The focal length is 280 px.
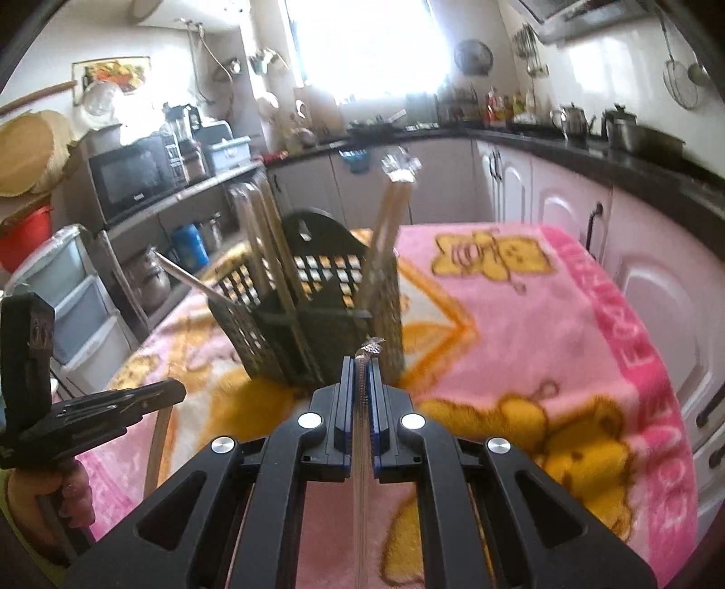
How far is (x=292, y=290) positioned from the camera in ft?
0.882

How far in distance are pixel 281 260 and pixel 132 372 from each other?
1.176ft

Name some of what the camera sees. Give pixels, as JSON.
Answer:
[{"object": "microwave", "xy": [132, 174]}]

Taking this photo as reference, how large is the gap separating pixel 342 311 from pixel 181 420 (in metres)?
0.246

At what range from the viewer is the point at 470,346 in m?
0.277

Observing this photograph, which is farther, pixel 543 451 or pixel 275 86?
pixel 275 86

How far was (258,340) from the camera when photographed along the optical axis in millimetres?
254

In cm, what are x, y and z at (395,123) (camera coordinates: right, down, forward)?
(22.2, -109.9, 148.7)

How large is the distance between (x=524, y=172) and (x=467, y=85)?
54.09 inches

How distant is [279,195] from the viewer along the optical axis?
1647 millimetres

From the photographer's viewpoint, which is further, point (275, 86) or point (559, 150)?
point (275, 86)

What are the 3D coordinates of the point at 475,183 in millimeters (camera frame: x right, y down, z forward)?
(667, -664, 1412)

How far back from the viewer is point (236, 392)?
28.3 cm

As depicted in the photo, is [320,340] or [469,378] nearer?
[320,340]

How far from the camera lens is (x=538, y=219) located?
2.190 ft

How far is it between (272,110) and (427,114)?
1.133 m

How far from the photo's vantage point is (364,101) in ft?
5.588

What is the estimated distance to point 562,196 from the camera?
0.496 meters
